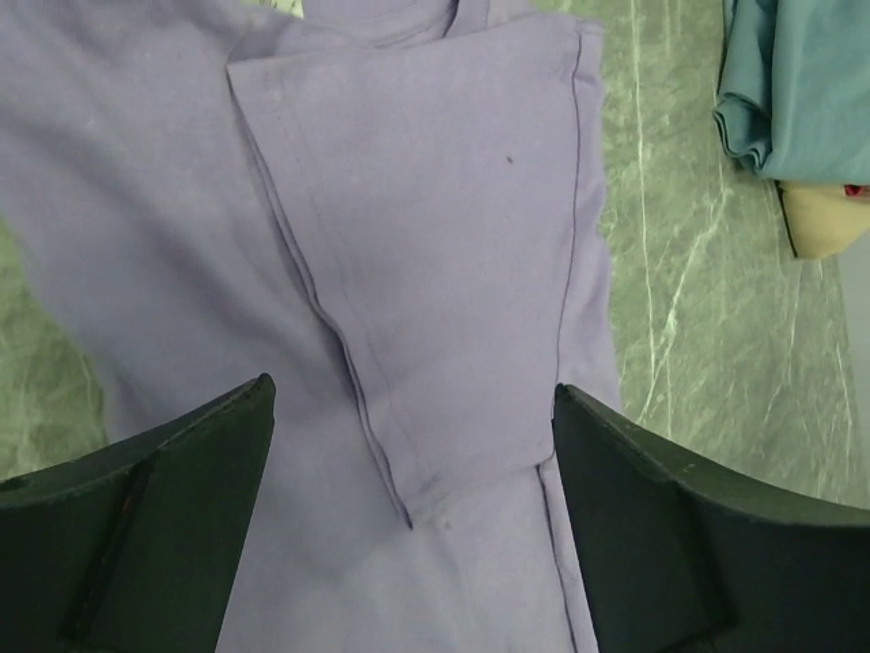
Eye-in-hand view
To get my fingers lined up with the purple fabric near [351, 211], which way and how far do I move sideways?

Left: 3.0 centimetres.

What's the z-distance of the purple fabric near [351, 211] from the camera?

22.4 centimetres.

